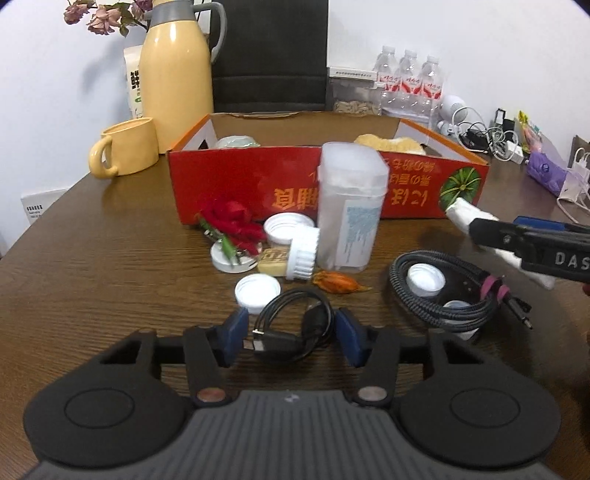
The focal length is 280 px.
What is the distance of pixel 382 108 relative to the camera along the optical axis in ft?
1.91

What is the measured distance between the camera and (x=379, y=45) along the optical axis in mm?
540

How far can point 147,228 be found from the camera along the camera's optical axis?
25.7 cm

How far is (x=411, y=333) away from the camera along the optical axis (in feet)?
0.53

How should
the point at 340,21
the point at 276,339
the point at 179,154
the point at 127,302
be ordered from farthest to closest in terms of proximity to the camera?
the point at 340,21, the point at 179,154, the point at 127,302, the point at 276,339

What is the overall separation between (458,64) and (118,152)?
84.7 centimetres

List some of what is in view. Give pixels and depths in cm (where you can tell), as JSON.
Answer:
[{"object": "brown wooden table", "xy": [111, 281], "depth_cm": 19.4}, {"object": "coiled black USB cable", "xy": [291, 329]}]

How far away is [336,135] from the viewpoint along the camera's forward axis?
1.410 ft

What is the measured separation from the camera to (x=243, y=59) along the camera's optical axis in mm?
484

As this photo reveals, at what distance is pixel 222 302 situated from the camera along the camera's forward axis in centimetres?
18.2

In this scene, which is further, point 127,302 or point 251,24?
point 251,24

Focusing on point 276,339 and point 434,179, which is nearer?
point 276,339

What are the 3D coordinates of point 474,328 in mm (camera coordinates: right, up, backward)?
(116, -53, -143)

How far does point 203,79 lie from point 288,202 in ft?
1.14

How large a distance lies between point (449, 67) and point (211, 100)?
639 mm

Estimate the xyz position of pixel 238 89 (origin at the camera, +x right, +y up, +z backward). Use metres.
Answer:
(-0.120, 0.341, -0.520)

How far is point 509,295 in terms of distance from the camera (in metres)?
0.15

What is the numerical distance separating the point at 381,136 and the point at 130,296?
17.42 inches
